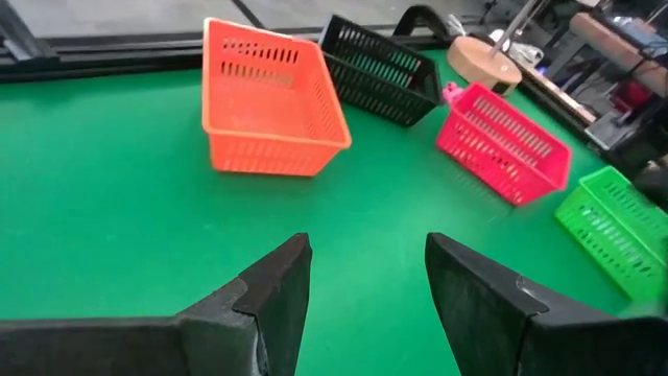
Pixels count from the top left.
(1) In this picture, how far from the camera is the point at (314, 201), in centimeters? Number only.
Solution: 31
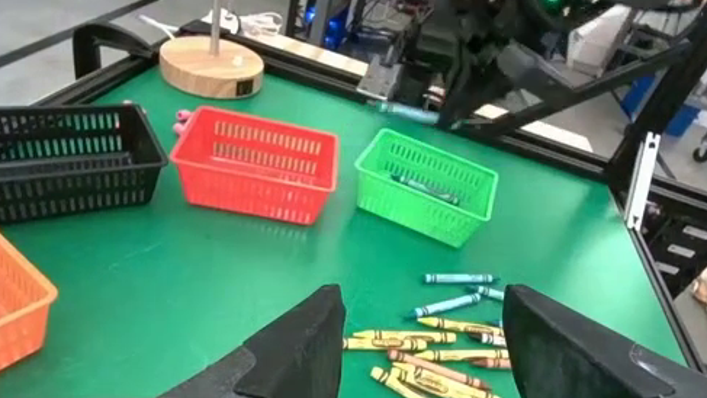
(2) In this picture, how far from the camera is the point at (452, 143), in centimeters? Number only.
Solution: 72
